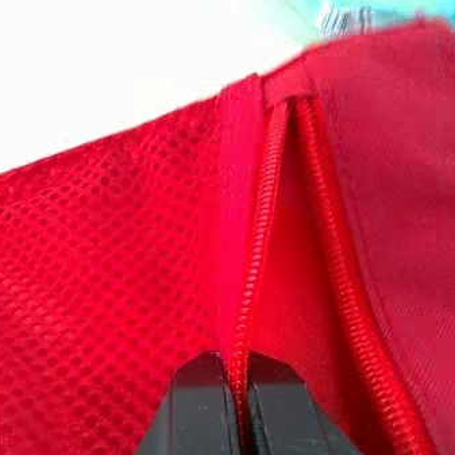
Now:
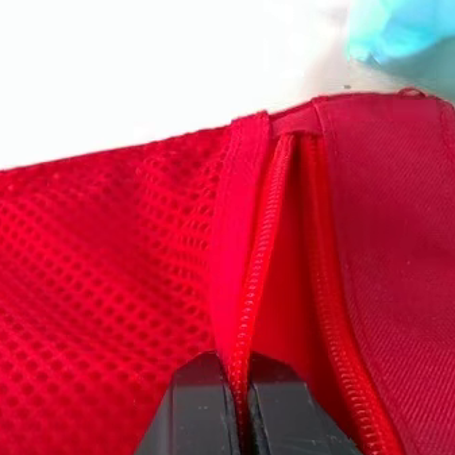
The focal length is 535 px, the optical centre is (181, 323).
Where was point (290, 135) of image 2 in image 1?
moved
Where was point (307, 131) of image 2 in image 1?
moved
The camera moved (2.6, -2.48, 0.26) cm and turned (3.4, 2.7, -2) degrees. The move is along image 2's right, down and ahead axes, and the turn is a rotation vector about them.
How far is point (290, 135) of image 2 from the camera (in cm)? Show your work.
Match in image 1: it moved, so can't triangulate
Depth by eye: about 11.4 cm
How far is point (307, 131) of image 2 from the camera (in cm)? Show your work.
Match in image 1: it moved, so can't triangulate
Depth by eye: about 11.6 cm
